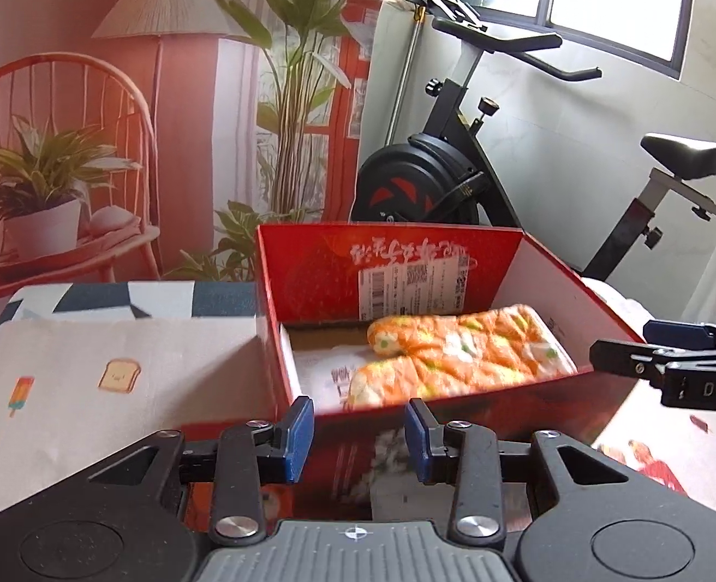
The distance from the camera to the spot at column 300, row 112 is 79 cm.
The distance from the camera to the spot at column 52, row 119 is 45 cm.
The distance from the camera to the spot at column 450, row 11 is 86 cm.
The distance from the camera to the spot at column 429, row 286 is 46 cm.
The distance from the camera to the spot at column 413, row 0 is 93 cm.
The distance from the camera to the spot at column 195, row 69 is 59 cm.
From where the picture was taken, the spot at column 152, row 387 is about 35 cm away.
